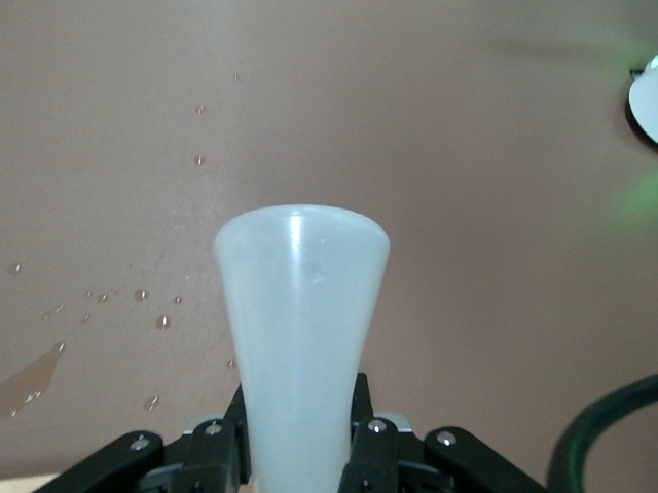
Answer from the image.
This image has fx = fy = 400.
Relative to the camera, the sauce @ (300, 339) sits at a depth of 126 millimeters.
Pixel (535, 417) is at a depth of 345 millimeters.
The vector from pixel (69, 418) to the sauce @ (300, 339) has a length of 270 millimeters.
For pixel (638, 239) versus pixel (69, 418), the deeper object is pixel (638, 239).
Given pixel (245, 227) and pixel (37, 256), the farther one from the lens is pixel (37, 256).
The z-distance from the camera to pixel (430, 118) is 463 millimeters.
Seen from the camera, pixel (611, 452) lies at a depth of 343 millimeters.
The 3D distance between pixel (37, 256) and pixel (430, 118) comes to 419 millimeters.
